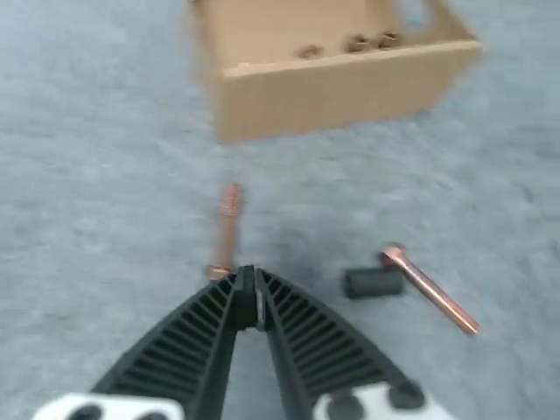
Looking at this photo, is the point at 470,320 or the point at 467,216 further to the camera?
the point at 467,216

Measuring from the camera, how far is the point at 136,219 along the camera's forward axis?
0.26 meters

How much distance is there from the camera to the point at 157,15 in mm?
358

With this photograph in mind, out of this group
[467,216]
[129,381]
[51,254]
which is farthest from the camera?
[467,216]

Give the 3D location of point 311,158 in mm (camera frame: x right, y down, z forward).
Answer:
(25, -39, 298)

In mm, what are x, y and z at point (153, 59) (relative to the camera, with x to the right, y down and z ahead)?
(-104, -125, 329)

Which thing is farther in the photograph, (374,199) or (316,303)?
(374,199)

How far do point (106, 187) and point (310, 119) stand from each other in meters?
0.15

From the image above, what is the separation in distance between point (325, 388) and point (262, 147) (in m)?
0.23

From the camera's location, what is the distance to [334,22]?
0.38 meters

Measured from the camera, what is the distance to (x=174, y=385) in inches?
3.22

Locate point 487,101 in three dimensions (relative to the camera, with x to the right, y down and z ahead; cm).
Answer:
(18.7, -9.8, 35.5)

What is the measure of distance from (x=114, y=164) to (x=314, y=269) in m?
0.15

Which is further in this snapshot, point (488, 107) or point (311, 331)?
point (488, 107)

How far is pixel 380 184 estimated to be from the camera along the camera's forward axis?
294 mm

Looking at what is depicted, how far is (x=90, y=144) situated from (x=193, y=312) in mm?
217

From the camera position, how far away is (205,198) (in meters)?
0.27

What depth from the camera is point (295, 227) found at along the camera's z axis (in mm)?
267

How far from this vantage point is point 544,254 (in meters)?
0.28

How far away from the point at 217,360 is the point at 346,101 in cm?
23.7

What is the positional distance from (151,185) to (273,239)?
9.0 centimetres

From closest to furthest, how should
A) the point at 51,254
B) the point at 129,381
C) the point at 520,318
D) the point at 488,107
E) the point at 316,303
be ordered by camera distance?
the point at 129,381, the point at 316,303, the point at 51,254, the point at 520,318, the point at 488,107

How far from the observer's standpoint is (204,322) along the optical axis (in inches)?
4.01
